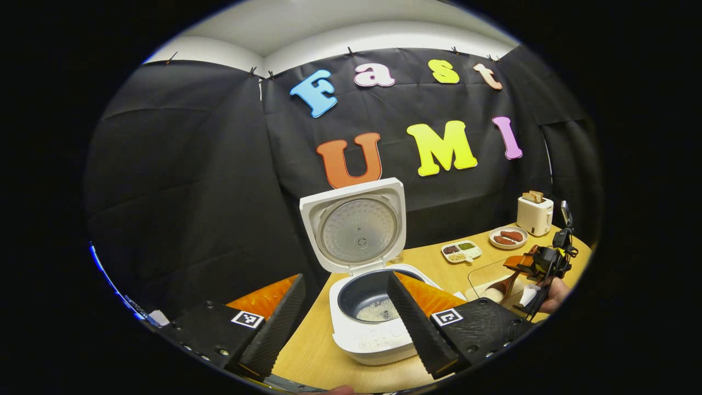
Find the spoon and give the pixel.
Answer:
(507, 285)

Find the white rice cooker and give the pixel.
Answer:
(373, 340)

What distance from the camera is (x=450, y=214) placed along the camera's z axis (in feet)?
2.40

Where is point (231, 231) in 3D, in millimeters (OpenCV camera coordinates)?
(-479, 146, 583)

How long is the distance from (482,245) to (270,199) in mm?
946

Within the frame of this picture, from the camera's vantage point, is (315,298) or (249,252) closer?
(249,252)

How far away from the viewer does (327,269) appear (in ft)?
1.26

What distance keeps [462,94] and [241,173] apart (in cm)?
118.9

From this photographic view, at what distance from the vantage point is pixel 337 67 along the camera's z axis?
2.365 ft

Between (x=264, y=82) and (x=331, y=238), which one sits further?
(x=264, y=82)

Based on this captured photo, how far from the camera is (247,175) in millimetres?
675

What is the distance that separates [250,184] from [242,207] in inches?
4.87

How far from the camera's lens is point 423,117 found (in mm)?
695

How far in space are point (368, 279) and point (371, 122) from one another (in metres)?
0.74

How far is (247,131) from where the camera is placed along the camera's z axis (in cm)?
67.4

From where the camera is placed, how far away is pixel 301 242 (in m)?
0.87

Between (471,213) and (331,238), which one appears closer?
(331,238)

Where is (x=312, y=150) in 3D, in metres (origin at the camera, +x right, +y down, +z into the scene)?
(-0.180, -0.275, 0.812)

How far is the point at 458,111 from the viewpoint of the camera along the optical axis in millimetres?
650

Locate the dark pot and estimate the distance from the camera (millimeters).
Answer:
(378,310), 333 millimeters
